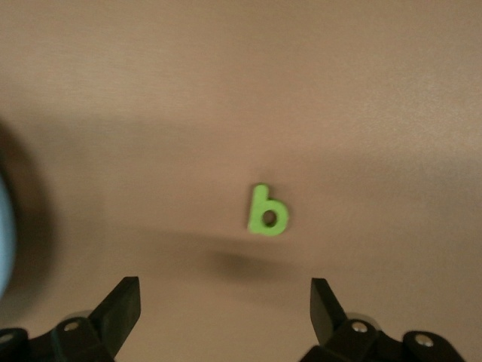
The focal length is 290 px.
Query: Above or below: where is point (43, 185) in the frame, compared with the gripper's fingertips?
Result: above
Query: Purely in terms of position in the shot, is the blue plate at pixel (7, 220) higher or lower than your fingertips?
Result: higher
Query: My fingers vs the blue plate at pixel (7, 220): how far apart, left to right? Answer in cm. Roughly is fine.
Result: left by 14
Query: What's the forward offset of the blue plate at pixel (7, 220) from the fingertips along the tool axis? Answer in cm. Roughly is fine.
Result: 2
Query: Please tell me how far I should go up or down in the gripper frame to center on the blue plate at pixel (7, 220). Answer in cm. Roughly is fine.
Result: up by 4
